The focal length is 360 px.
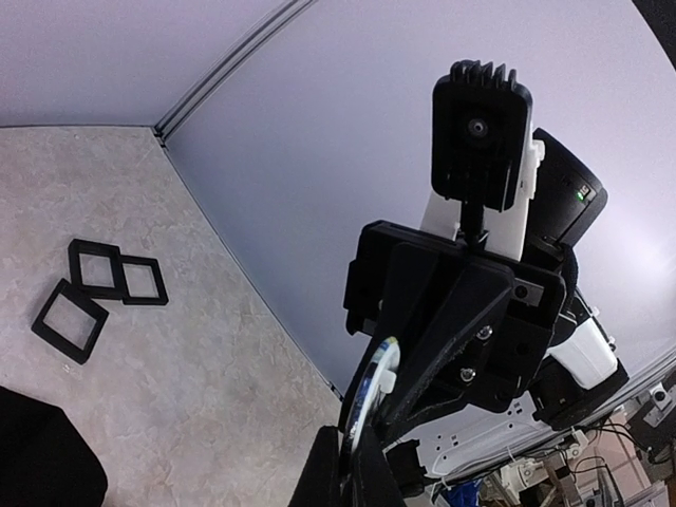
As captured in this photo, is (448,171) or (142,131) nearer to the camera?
(448,171)

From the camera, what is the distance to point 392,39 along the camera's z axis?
580 millimetres

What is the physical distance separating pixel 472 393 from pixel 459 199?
84 mm

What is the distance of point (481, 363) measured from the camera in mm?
138

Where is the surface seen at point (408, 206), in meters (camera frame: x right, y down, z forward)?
(0.124, -0.076, 0.640)

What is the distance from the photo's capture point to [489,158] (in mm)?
125

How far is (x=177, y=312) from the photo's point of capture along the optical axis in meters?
0.48

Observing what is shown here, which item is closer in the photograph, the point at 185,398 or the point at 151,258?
the point at 185,398

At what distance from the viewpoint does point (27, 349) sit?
0.27 meters

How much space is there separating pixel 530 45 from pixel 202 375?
2.430ft

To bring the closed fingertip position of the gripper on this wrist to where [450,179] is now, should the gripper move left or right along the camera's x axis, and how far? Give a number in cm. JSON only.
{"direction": "right", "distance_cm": 4.3}

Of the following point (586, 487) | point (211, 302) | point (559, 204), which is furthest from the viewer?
point (586, 487)

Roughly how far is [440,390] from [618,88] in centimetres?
68.3

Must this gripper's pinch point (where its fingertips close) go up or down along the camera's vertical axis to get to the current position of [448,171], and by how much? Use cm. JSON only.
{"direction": "up", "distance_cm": 8.3}

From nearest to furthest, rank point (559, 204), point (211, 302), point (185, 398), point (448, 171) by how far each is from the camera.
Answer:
point (448, 171) < point (559, 204) < point (185, 398) < point (211, 302)

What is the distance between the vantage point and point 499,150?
0.400 ft

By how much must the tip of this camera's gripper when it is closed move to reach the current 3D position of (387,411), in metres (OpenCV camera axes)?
(0.014, -0.007, 0.004)

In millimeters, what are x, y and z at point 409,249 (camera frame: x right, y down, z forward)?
(29, 0, 148)

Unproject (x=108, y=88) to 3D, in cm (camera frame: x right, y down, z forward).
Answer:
(-36.7, -26.0, 47.7)

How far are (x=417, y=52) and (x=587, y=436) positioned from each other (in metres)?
0.88

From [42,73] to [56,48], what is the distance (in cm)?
4.3

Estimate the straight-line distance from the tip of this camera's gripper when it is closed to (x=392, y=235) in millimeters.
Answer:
96

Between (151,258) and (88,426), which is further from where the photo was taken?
(151,258)

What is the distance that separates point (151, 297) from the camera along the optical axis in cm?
45.2

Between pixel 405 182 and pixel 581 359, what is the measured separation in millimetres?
412

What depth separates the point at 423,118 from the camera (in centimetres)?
60.0

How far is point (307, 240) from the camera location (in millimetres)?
698
